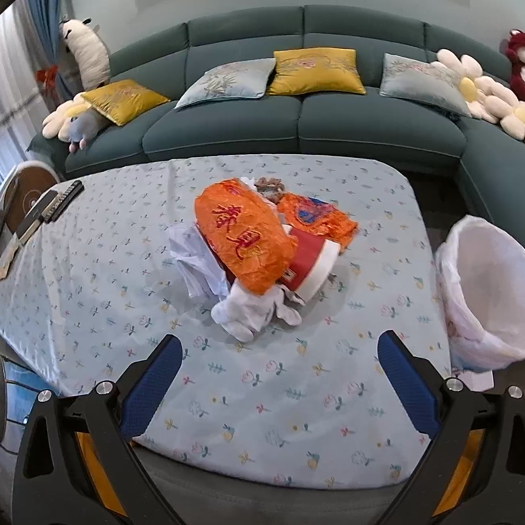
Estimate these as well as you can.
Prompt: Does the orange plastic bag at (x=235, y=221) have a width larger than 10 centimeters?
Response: no

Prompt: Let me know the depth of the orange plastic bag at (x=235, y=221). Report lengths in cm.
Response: 27.4

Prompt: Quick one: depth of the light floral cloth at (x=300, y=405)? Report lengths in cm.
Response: 24.3

